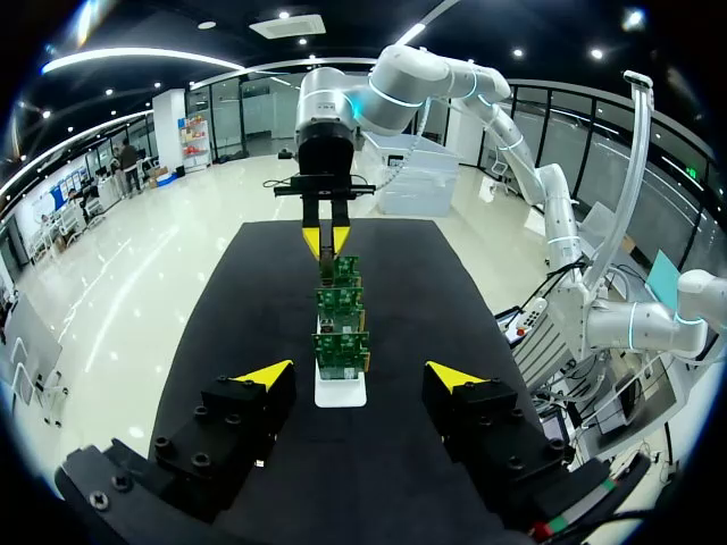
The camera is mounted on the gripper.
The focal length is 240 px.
Prompt: Find the depth of the spot at pixel [190, 177].
(a) 408 centimeters
(b) 61 centimeters
(c) 216 centimeters
(d) 114 centimeters
Response: a

Prompt: Find the depth of the spot at pixel [485, 401].
(a) 6 centimeters
(b) 12 centimeters
(c) 23 centimeters
(d) 45 centimeters
Response: a

Prompt: Find the depth of the spot at pixel [451, 204].
(a) 158 centimeters
(b) 311 centimeters
Response: b

Prompt: Find the depth of the spot at pixel [475, 131].
(a) 274 centimeters
(b) 105 centimeters
(c) 170 centimeters
(d) 443 centimeters
Response: d

Prompt: Find the depth of the spot at pixel [264, 336].
(a) 42 centimeters
(b) 82 centimeters
Response: a

